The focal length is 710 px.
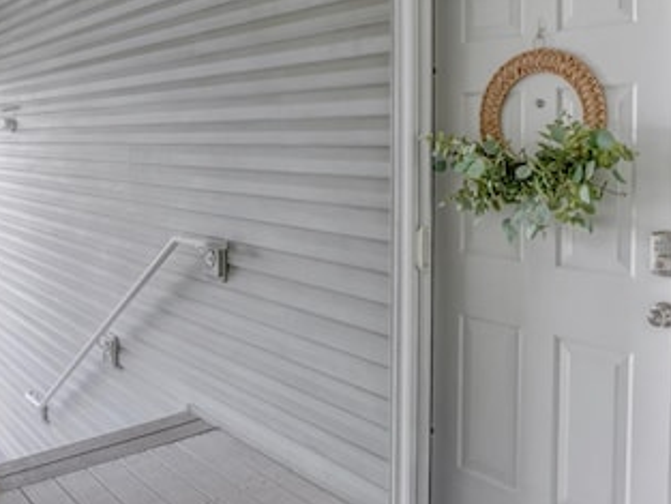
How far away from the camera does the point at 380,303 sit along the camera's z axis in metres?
2.68

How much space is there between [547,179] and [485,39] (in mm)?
567

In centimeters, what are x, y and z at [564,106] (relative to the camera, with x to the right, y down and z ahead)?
(69, -45, 215)

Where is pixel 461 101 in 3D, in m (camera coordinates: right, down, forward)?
(0.43, -0.52, 2.43)

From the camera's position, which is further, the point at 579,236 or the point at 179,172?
the point at 179,172

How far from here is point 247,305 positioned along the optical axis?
11.0ft

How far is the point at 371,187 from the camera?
266 cm

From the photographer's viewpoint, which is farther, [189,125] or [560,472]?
[189,125]

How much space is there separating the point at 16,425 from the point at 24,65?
2.90 meters

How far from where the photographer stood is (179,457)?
3.23 meters

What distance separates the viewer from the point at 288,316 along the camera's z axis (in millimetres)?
3116

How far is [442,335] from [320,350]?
0.58 m

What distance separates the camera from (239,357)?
3.42 metres

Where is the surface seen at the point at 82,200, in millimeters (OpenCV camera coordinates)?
(-1717, -356, 4774)

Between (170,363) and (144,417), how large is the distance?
1.46 ft

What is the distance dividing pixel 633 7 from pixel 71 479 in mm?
2697

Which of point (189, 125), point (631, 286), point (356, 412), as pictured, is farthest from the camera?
point (189, 125)

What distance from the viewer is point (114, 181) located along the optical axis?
4369mm

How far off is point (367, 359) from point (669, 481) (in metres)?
1.13

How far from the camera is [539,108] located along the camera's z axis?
221 cm

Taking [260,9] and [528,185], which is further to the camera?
[260,9]

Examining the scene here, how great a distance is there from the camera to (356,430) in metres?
2.83

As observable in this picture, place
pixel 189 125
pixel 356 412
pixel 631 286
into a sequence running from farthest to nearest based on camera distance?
pixel 189 125 > pixel 356 412 > pixel 631 286
